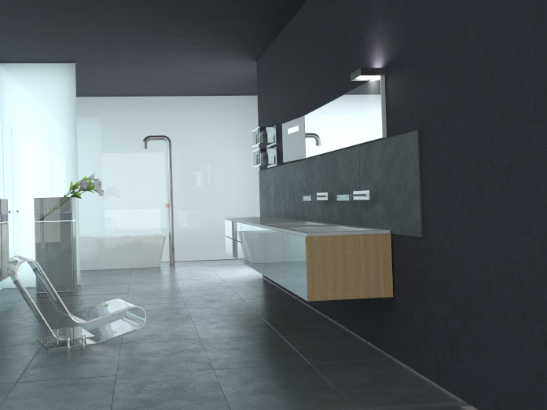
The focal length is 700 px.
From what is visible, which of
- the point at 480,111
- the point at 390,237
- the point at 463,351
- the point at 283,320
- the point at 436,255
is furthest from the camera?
the point at 283,320

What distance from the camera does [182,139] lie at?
15.8m

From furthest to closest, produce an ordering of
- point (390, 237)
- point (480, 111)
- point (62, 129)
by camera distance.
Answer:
point (62, 129) → point (390, 237) → point (480, 111)

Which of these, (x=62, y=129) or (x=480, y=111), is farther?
(x=62, y=129)

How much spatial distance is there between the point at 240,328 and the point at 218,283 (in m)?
4.12

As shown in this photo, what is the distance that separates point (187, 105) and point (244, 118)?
1.34m

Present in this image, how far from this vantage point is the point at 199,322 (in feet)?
25.9

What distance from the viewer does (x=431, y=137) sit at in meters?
5.04

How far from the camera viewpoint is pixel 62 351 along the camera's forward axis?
255 inches

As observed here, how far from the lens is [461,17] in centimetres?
452

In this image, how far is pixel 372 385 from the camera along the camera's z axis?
16.9ft

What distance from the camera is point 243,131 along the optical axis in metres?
16.0

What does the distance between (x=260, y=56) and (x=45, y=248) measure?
4.73 meters

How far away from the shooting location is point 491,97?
13.7 feet

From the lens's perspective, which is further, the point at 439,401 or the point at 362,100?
the point at 362,100

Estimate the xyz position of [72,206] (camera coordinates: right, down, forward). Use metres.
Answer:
(-3.19, 0.02, 10.93)

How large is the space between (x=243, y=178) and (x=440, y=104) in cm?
1131

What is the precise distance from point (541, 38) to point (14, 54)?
919 cm

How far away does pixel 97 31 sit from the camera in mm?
9596

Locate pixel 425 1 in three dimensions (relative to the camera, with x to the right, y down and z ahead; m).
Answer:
(1.10, -1.48, 5.06)

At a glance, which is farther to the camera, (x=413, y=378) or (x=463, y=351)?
(x=413, y=378)

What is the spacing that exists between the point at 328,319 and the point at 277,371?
2.41 m

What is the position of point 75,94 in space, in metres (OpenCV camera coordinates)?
(-3.36, -1.87, 11.61)
